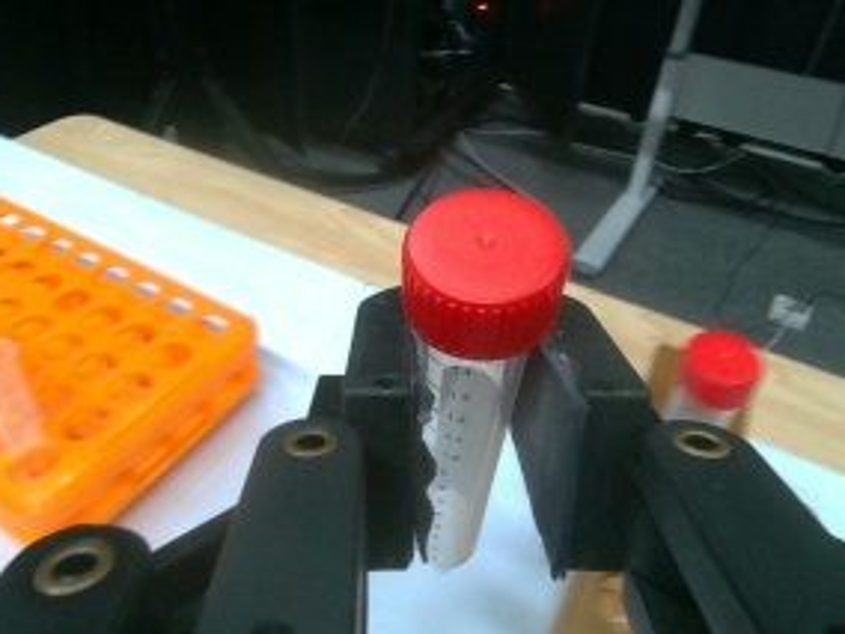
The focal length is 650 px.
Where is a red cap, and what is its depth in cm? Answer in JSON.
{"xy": [486, 242], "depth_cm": 7.3}
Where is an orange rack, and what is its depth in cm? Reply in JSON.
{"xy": [135, 346], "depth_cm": 29.2}
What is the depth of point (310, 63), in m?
1.516
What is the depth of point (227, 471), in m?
0.295
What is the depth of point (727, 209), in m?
1.679
